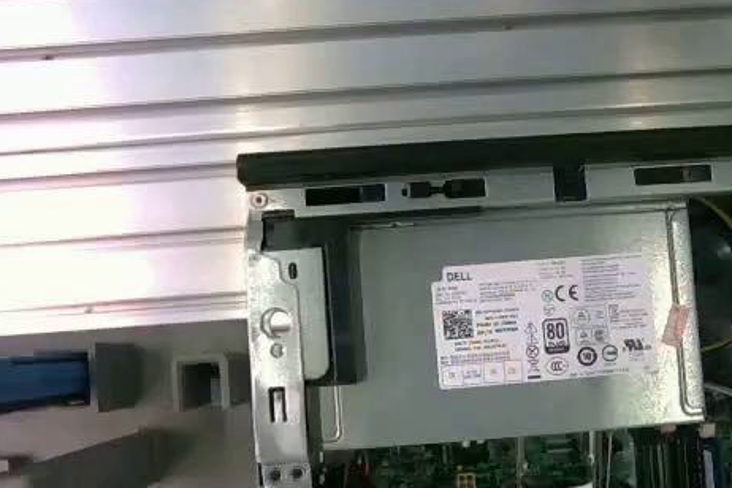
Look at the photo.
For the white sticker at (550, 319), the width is 42mm.
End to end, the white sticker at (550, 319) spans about 77mm.
